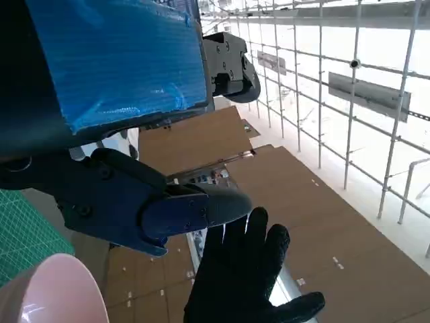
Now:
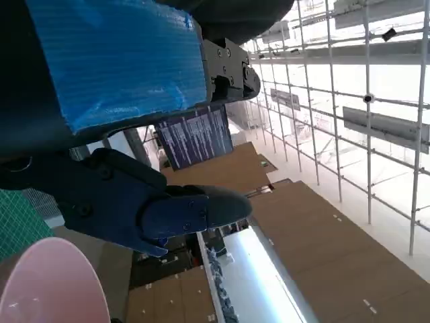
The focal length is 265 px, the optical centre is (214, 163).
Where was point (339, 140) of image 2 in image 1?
[322, 107]
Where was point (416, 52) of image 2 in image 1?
[407, 15]
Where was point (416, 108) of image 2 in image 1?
[401, 75]
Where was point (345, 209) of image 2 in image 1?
[323, 175]
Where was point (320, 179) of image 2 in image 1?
[301, 145]
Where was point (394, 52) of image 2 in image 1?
[386, 15]
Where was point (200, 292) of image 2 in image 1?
[180, 251]
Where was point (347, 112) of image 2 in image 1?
[333, 77]
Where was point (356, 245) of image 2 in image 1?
[330, 209]
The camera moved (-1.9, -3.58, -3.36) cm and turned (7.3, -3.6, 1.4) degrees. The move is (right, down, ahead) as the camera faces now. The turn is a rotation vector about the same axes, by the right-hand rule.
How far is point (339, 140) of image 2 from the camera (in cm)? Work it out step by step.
Same point in image 1: (322, 107)
Lens distortion: small
With the camera's turn undone = (322, 107) rotated by (-7.3, 3.6, -1.4) degrees = (339, 138)
Shift in y = 138 − 140 = -2 px, too small to triangulate
Depth ≈ 364.1 cm
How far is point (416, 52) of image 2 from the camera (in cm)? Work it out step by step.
Same point in image 1: (407, 15)
Lens distortion: small
With the camera's turn undone = (407, 15) rotated by (-7.3, 3.6, -1.4) degrees = (417, 46)
Shift in y = 46 − 52 = -6 px, too small to triangulate
Depth ≈ 221.3 cm
